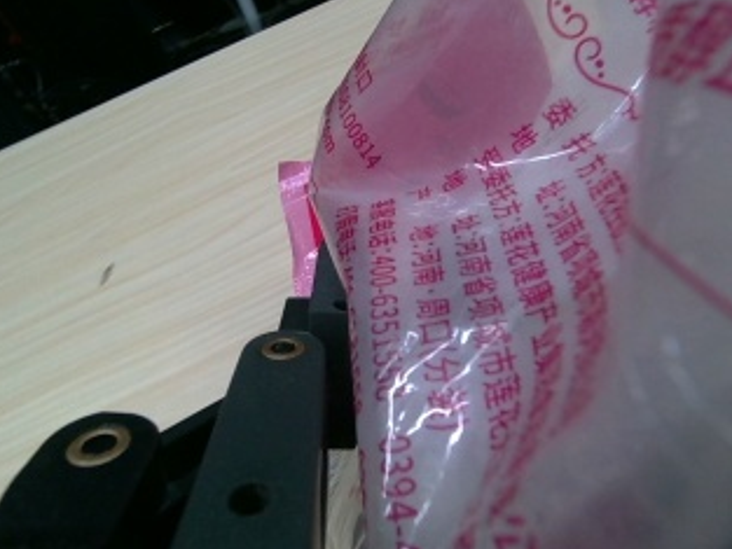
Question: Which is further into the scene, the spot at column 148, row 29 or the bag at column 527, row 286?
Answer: The spot at column 148, row 29

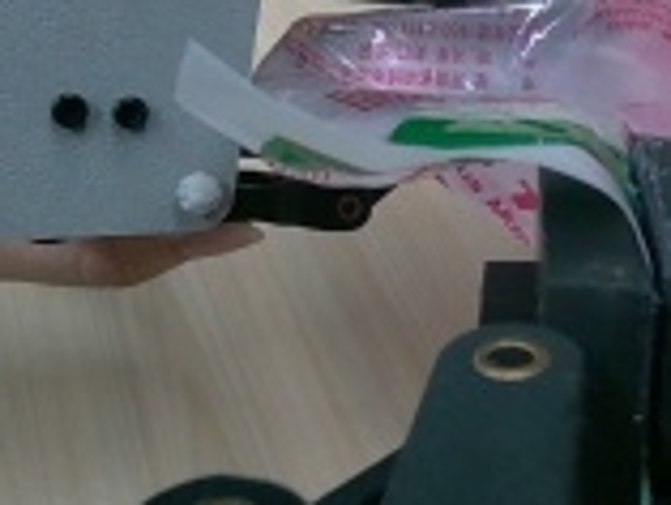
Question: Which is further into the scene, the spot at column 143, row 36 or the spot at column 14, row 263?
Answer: The spot at column 14, row 263

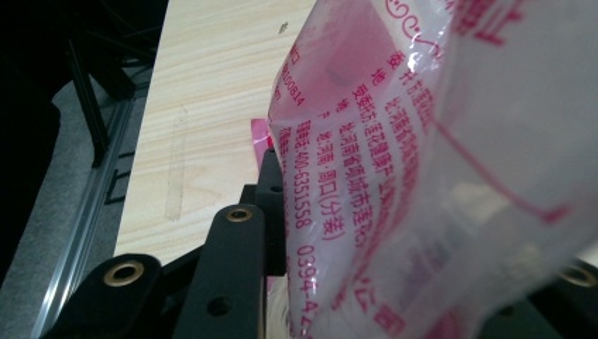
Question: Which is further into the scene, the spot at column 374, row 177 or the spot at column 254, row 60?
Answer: The spot at column 254, row 60

